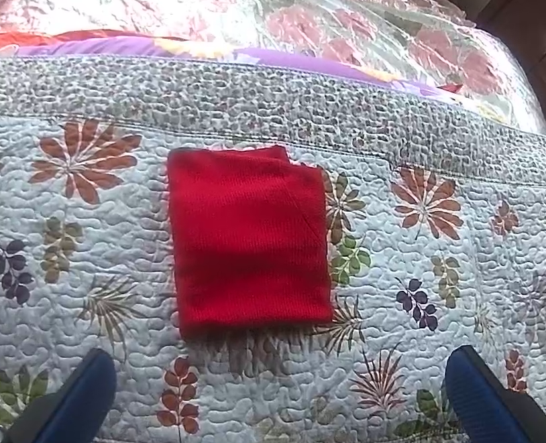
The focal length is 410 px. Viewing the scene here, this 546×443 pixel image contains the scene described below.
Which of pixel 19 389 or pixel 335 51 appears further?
pixel 335 51

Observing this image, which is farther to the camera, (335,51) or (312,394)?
(335,51)

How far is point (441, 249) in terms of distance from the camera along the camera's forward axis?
2.227ft

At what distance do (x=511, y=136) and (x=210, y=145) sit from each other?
2.275 ft

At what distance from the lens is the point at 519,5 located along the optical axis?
4.696 feet

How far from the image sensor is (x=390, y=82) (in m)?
0.796

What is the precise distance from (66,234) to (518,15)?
6.283 ft

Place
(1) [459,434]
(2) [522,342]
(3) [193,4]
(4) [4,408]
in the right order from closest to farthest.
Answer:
(4) [4,408] → (1) [459,434] → (2) [522,342] → (3) [193,4]

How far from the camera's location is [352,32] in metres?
1.320

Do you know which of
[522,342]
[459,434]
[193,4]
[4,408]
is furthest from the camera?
[193,4]

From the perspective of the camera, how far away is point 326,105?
0.729 metres

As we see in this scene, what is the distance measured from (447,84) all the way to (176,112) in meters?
0.990

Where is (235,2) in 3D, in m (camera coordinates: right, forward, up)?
(-0.131, 1.254, 0.749)

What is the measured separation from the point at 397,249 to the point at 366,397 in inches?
9.79

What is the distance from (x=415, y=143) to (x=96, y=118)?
58.6 cm

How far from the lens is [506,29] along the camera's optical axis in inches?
58.77

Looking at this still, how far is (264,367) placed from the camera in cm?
52.5

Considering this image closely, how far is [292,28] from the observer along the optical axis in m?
1.255

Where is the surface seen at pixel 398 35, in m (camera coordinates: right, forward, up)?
(0.463, 1.367, 0.698)

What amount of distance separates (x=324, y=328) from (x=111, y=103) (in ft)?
1.653

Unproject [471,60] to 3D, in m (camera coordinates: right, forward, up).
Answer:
(0.724, 1.294, 0.594)

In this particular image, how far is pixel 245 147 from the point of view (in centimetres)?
67.2

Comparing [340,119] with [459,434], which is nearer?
[459,434]
